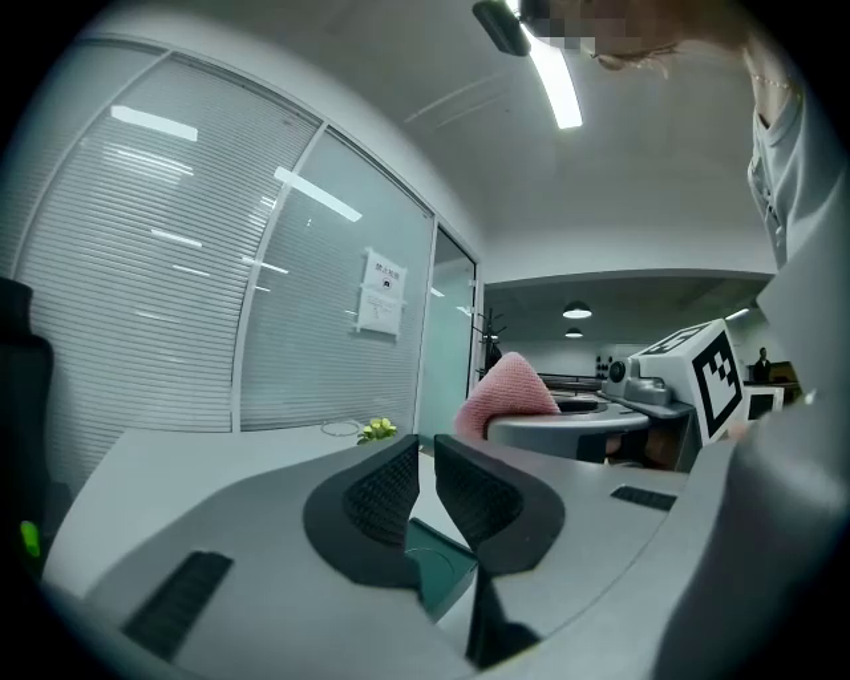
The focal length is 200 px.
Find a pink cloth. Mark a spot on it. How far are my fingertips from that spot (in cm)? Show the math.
Where the fingertips would meet: at (438, 431), depth: about 11.0 cm
Pink cloth: at (511, 388), depth: about 12.5 cm
Ahead = object depth - fingertip depth = 12.5 - 11.0 = 1.5 cm
Right of the fingertips: about 5.0 cm
Down from the fingertips: about -2.1 cm
Distance = sqrt(ahead^2 + right^2 + down^2) = sqrt(1.5^2 + 5.0^2 + (-2.1)^2) = 5.6 cm
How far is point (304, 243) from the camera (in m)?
0.767
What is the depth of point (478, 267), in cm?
221.3
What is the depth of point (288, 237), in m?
0.709
